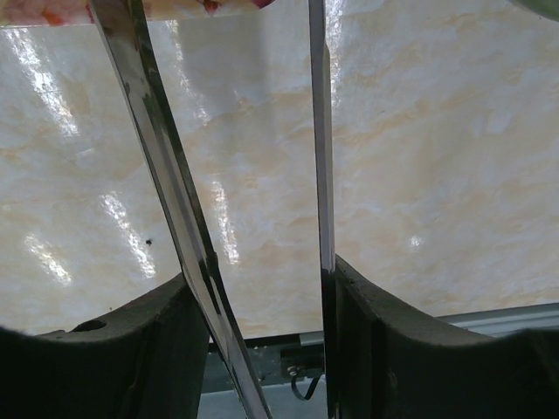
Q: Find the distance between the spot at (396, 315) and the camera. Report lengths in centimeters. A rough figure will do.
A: Roughly 8cm from the viewpoint.
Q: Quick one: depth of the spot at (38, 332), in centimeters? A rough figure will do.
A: Its depth is about 31cm.
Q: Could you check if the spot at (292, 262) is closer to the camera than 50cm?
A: yes
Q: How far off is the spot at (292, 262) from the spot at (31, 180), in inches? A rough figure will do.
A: Roughly 7in.
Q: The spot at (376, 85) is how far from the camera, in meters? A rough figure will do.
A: Roughly 0.17m.
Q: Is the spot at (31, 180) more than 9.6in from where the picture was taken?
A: no
